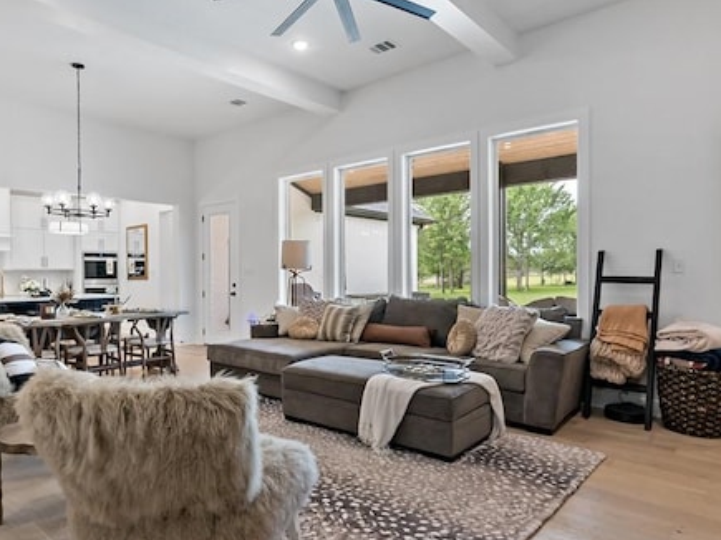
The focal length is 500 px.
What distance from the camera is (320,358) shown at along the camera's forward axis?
13.0ft

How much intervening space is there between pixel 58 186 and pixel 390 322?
15.7 ft

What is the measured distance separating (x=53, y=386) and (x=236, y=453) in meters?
0.59

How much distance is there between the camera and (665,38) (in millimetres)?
4186

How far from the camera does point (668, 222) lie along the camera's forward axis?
4.19 metres

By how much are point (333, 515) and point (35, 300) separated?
5.94m

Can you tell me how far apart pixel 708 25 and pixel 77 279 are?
32.5 ft

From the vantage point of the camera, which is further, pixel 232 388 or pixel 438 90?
pixel 438 90

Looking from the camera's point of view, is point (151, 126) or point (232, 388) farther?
point (151, 126)

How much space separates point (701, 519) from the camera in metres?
2.41

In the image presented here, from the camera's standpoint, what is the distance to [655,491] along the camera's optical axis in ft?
8.92

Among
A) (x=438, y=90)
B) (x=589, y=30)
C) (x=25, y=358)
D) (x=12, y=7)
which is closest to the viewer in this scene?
(x=25, y=358)

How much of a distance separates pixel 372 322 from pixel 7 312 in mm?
4887

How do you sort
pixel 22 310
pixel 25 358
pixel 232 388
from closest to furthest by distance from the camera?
pixel 232 388, pixel 25 358, pixel 22 310

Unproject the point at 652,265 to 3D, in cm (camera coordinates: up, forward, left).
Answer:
(3, 424, -235)

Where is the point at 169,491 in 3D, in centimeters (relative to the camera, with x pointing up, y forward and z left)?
(-66, 146, 57)

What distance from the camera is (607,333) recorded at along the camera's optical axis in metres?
4.03

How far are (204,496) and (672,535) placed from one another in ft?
6.64

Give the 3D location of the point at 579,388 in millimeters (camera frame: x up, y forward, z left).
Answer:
(-937, 4080, -1711)

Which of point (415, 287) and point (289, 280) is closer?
point (415, 287)

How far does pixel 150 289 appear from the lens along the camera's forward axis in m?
9.26

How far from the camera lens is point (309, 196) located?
6968mm

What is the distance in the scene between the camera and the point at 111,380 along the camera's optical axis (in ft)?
4.79
